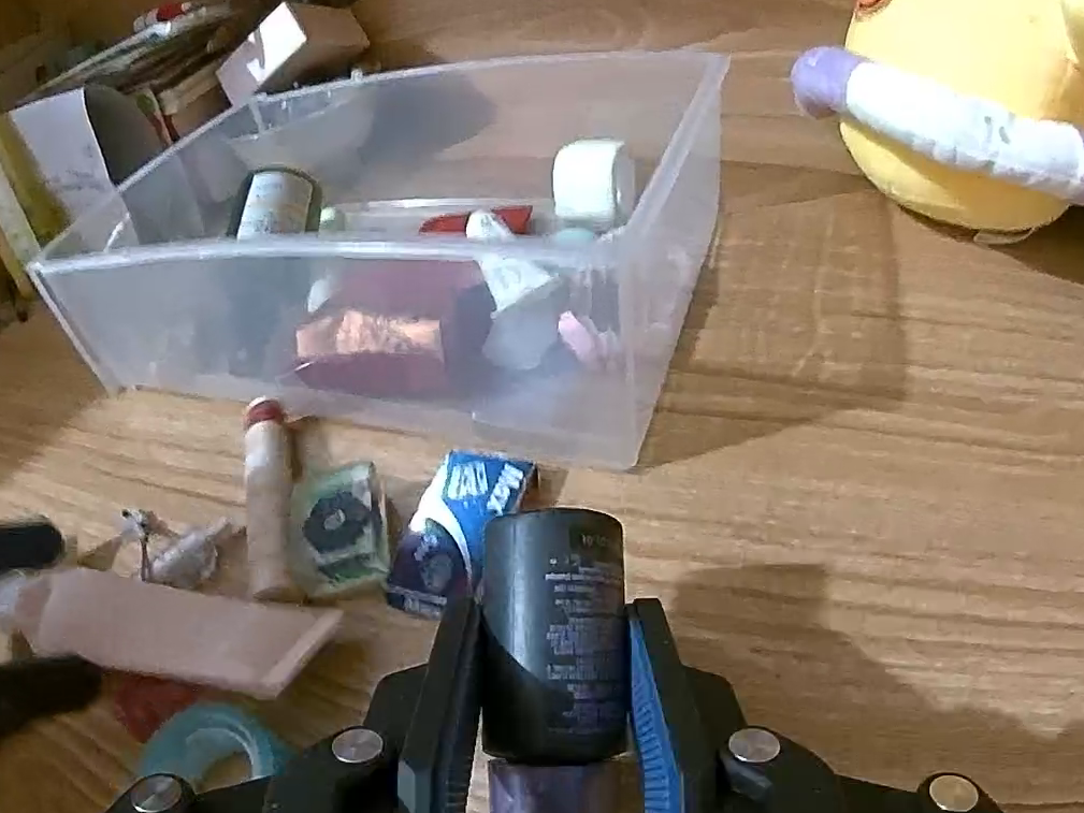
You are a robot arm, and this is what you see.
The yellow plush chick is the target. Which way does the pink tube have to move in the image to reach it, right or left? right
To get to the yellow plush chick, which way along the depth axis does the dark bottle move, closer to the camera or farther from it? farther
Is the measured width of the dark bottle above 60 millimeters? no
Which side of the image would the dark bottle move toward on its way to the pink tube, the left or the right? left
